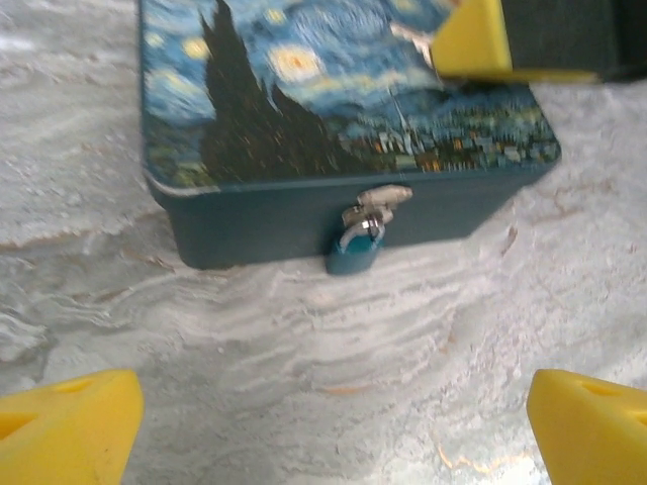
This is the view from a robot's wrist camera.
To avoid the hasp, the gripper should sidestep left.
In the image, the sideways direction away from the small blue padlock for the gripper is left.
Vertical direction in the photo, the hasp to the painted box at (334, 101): up.
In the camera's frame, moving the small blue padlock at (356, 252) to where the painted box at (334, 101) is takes 1 cm left, 6 cm up and 3 cm back.
